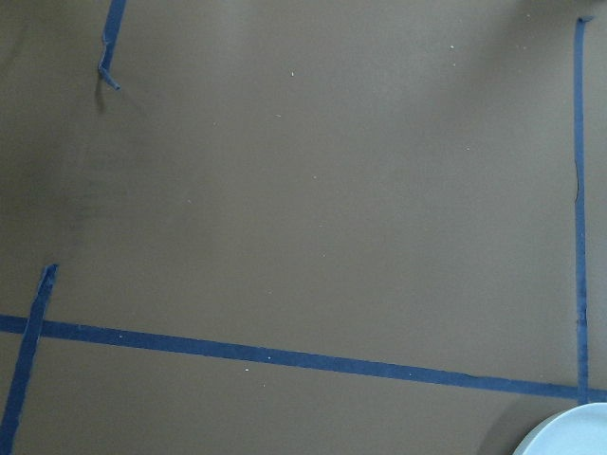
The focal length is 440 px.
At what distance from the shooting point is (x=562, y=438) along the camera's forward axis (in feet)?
1.08

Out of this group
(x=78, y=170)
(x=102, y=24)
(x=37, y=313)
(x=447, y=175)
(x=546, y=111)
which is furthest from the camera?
(x=546, y=111)

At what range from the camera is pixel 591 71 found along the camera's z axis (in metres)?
0.41

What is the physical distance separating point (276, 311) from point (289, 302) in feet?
0.04

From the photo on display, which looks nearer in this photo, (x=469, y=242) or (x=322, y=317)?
(x=322, y=317)

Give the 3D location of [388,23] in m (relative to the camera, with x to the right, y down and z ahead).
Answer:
(0.070, -0.172, 0.367)

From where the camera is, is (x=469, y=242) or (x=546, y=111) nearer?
(x=469, y=242)

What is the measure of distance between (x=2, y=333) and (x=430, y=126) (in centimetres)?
33.3

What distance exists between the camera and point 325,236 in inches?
12.64

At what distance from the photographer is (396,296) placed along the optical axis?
325 millimetres

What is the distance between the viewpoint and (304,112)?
1.099ft

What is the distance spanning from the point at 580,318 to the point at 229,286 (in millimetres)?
285

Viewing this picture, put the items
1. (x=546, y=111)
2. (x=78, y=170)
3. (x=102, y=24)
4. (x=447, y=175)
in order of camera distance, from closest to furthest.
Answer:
(x=78, y=170), (x=102, y=24), (x=447, y=175), (x=546, y=111)

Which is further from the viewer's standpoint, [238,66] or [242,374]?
[238,66]

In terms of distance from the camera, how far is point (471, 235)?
35.0cm

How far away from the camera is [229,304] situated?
0.974 feet

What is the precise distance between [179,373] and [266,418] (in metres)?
0.06

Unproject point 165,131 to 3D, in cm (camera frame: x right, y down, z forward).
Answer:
(-9.7, -6.9, 30.8)

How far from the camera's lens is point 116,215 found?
0.29m

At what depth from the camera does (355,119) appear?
0.34 meters

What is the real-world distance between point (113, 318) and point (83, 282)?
3.0cm

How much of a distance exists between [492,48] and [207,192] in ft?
0.92

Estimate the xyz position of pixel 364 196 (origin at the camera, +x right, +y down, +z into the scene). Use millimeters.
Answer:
(46, -25, 334)
